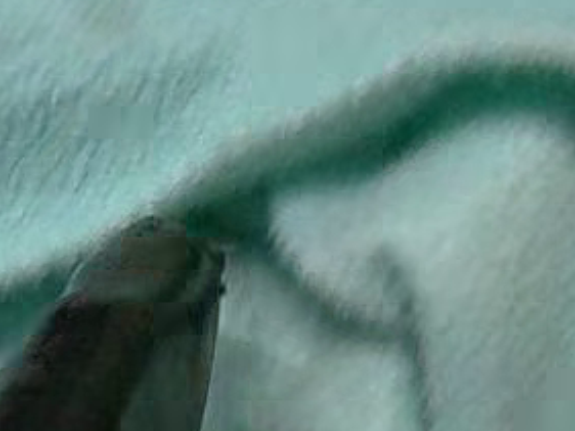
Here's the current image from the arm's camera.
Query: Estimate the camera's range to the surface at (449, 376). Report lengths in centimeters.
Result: 11.1
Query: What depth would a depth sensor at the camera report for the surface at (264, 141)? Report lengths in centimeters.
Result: 12.0
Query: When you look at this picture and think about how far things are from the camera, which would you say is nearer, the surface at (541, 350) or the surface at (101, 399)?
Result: surface at (101, 399)
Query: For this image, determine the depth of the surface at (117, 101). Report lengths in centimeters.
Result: 13.9
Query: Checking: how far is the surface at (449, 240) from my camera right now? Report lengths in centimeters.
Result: 11.3
